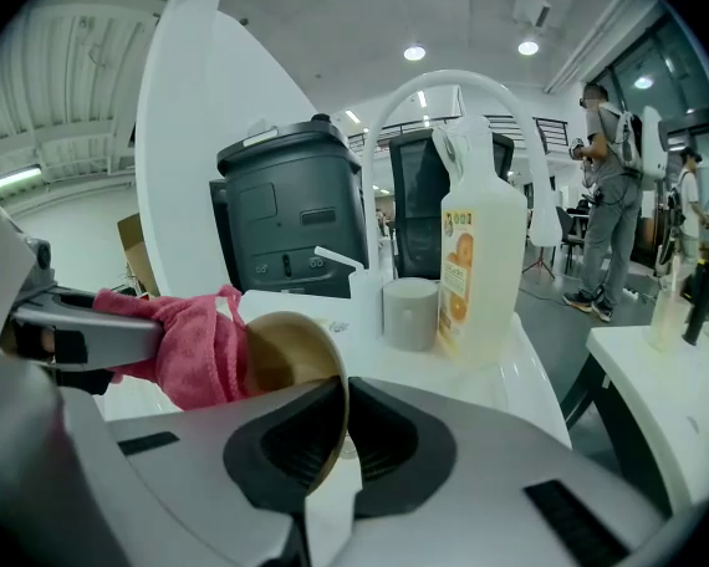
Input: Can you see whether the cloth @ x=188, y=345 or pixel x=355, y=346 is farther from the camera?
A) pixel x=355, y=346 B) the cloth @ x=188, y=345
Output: A
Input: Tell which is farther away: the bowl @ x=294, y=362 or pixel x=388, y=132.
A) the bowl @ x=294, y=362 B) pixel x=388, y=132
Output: B
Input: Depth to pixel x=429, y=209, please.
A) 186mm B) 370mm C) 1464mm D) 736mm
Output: D
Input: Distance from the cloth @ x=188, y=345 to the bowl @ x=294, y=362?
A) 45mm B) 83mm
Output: B
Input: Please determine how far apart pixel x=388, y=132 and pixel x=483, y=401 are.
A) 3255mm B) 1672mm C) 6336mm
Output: C
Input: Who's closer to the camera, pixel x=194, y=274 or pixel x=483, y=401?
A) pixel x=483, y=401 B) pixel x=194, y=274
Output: A
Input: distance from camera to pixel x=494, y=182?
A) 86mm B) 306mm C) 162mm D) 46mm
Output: C
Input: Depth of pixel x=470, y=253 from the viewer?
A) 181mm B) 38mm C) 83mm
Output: A
